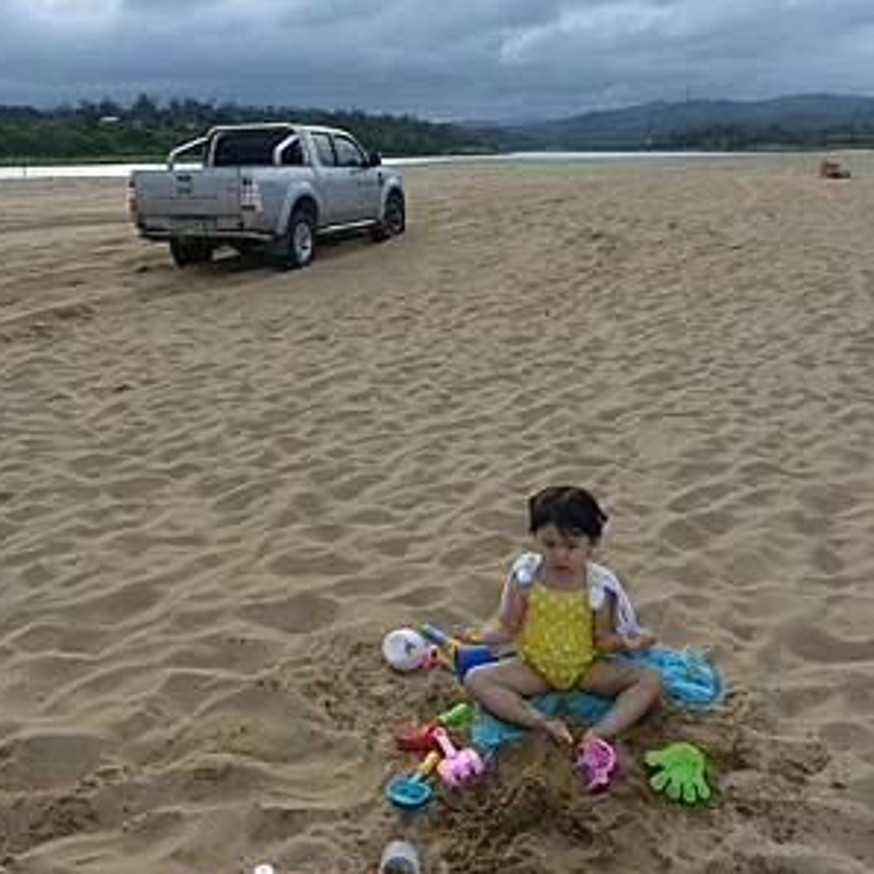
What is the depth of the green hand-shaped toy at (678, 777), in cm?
301.6
